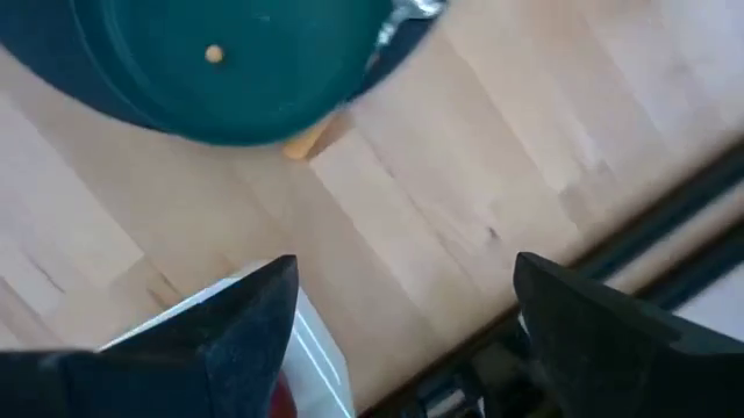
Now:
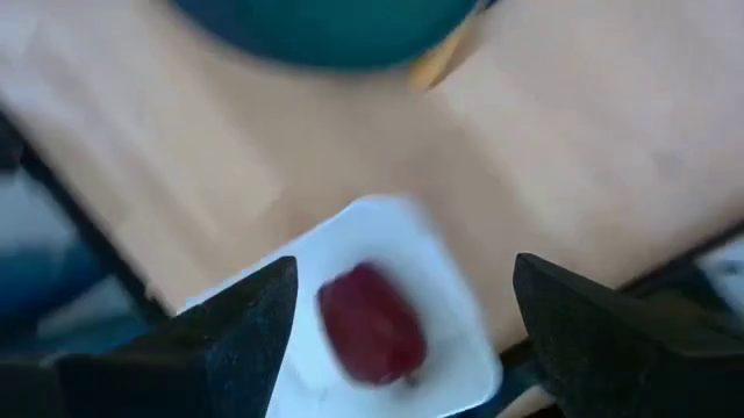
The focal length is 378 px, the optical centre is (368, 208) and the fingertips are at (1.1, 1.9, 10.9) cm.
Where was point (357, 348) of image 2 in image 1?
out of view
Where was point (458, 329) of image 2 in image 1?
[324, 391]
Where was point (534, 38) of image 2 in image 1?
[393, 129]
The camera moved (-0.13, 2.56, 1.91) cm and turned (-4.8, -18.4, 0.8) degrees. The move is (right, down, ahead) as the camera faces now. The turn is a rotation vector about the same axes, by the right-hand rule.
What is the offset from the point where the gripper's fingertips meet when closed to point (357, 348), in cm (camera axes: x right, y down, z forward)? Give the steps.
In image 1: out of view, so can't triangulate
Depth by eye ≈ 25.0 cm
Right of the camera = (x - centre x) · depth / focal length = (357 - 368) · 25.0 / 378 = -0.7 cm
Down from the camera = (y - centre y) · depth / focal length = (348 - 208) · 25.0 / 378 = 9.3 cm
From the fingertips = (right, down, depth) - fingertips = (-0.7, 9.3, 25.0) - (1.1, 1.9, 10.9) = (-1.8, 7.4, 14.1) cm
If I closed now, would that point be between the fingertips? no
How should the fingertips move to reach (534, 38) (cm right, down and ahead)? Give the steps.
In image 1: (393, 129)
Lens distortion: small
Corrected for the turn = (393, 129) rotated by (4.8, 18.4, -0.8) degrees = (523, 86)
Shift in y = 86 - 38 = 48 px
Pixels from centre = 86 - 208 = -122 px
Depth = (focal length · move down - pixels from centre · move ahead) / shift = (378 · 2.56 - (-122) · 1.91) / 48 = (967.68 - (-233.02)) / 48 = 1200.7 / 48 = 25.0 cm
Right of the camera = (x - centre x) · depth / focal length = (534 - 368) · 25.0 / 378 = 11.0 cm
Down from the camera = (y - centre y) · depth / focal length = (38 - 208) · 25.0 / 378 = -11.2 cm
From the fingertips = (right, down, depth) - fingertips = (11.0, -11.2, 25.0) - (1.1, 1.9, 10.9) = (9.9, -13.1, 14.1) cm
If I closed now, would that point be between the fingertips? no
